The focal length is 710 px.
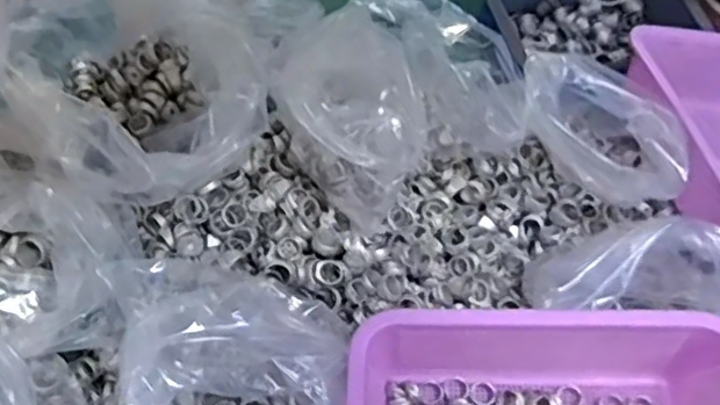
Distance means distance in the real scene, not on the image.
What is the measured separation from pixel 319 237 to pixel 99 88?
330mm

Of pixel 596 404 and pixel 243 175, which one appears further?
pixel 243 175

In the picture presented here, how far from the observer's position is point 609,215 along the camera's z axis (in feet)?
2.492

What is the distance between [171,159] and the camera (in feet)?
2.032

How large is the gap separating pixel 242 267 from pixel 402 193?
18.6 centimetres

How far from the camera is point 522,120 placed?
663mm

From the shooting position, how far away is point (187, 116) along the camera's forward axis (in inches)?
31.84

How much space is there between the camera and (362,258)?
2.199ft

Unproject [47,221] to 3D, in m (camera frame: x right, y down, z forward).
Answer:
(-0.281, 0.017, 0.618)

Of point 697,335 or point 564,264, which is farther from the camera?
point 564,264

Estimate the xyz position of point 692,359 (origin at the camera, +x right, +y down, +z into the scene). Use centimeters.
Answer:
(25.9, 12.5, 56.7)

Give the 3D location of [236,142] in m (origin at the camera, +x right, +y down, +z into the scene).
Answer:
(-0.116, -0.054, 0.661)

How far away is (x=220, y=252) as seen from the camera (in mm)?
661

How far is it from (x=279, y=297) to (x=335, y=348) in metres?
0.064

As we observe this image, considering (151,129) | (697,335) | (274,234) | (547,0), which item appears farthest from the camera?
(547,0)

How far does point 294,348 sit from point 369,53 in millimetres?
298

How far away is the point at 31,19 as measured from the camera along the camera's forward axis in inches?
26.73

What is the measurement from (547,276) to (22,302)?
1.535ft

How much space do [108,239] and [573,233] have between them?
0.457 metres

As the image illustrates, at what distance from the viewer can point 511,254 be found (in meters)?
0.731

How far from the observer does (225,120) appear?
65.6 centimetres

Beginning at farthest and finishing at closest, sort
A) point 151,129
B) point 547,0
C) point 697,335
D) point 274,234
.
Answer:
point 547,0 → point 151,129 → point 274,234 → point 697,335

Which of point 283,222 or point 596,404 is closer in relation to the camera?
point 596,404
